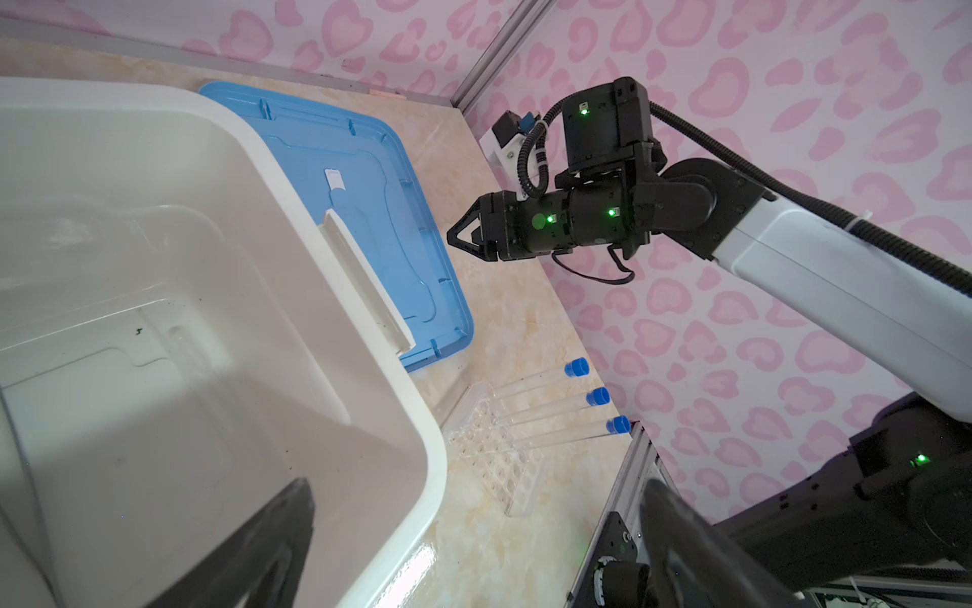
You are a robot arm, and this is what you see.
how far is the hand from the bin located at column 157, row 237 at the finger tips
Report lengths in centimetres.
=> Approximately 25.4 cm
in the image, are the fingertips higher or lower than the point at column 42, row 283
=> Lower
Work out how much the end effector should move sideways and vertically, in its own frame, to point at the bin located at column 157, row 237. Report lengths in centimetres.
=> 20.0 cm to the left / 2.5 cm up
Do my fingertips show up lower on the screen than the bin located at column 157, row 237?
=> Yes
